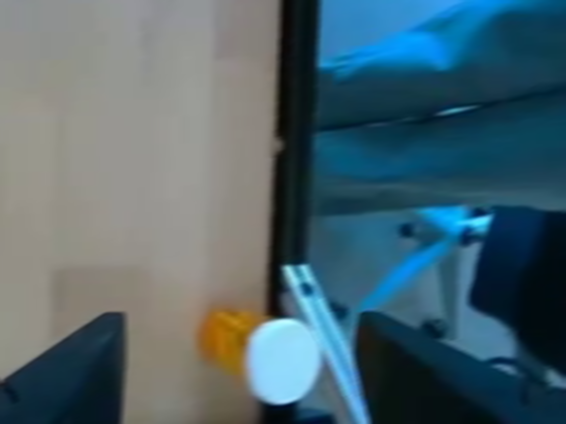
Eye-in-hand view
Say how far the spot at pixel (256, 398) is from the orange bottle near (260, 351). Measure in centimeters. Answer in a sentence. A straight line from the spot at pixel (256, 398) to the orange bottle near (260, 351) would be 9.9 centimeters long.
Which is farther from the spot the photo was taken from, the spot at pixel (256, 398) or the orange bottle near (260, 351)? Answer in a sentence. Between the spot at pixel (256, 398) and the orange bottle near (260, 351), the greater distance from the camera belongs to the spot at pixel (256, 398).
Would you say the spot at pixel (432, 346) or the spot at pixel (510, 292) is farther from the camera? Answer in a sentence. Of the pair the spot at pixel (432, 346) and the spot at pixel (510, 292), the one farther out is the spot at pixel (510, 292).
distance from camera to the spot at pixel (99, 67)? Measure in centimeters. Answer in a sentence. Measured from the camera, the spot at pixel (99, 67) is 30.3 centimeters away.
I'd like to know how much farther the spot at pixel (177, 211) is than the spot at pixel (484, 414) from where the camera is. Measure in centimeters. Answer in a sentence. From the camera, the spot at pixel (177, 211) is more distant than the spot at pixel (484, 414) by 26.8 centimeters.
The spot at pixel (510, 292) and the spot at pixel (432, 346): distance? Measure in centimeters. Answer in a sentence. The spot at pixel (510, 292) and the spot at pixel (432, 346) are 104.5 centimeters apart.
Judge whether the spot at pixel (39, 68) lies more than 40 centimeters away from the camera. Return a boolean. False
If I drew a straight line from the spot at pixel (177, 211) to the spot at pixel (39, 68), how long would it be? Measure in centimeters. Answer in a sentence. Between the spot at pixel (177, 211) and the spot at pixel (39, 68), the distance is 11.2 centimeters.
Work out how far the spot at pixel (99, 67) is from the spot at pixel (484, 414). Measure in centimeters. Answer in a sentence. The spot at pixel (99, 67) and the spot at pixel (484, 414) sit about 28.4 centimeters from each other.
